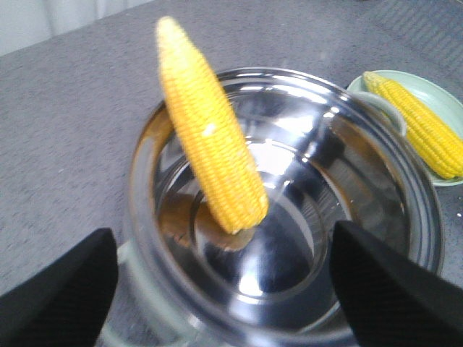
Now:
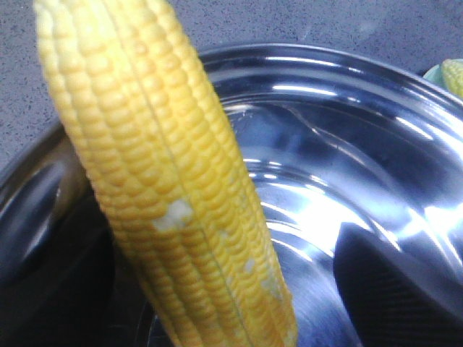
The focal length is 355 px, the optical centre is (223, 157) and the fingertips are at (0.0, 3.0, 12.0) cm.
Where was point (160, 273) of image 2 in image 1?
[203, 156]
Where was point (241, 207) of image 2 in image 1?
[234, 130]
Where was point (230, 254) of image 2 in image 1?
[231, 147]
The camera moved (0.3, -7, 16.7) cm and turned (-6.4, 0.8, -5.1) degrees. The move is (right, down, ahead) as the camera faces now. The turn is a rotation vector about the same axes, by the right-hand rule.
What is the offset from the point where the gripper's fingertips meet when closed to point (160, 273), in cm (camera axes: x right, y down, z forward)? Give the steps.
In image 1: (203, 156)
Lens distortion: small
With the camera's turn undone = (203, 156) rotated by (6.4, -0.8, 5.1) degrees = (200, 114)
Shift in y = 114 − 273 = -159 px
Pixels from centre = 114 − 157 = -43 px
Depth = (focal length × move down − pixels from centre × move ahead) ÷ shift = (355 × (-7) − (-43) × 16.7) ÷ (-159) = (-2485 − (-718.1)) ÷ (-159) = -1766.9 ÷ (-159) = 11.1 cm
Right of the camera = (x − centre x) × depth ÷ focal length = (160 − 223) × 11.1 ÷ 355 = -2.0 cm
Down from the camera = (y − centre y) × depth ÷ focal length = (273 − 157) × 11.1 ÷ 355 = 3.6 cm
From the fingertips = (right, down, depth) − fingertips = (-2.0, 3.6, 11.1) − (0.0, 3.0, 12.0) = (-2.0, 0.6, -0.9) cm
Between the fingers? maybe
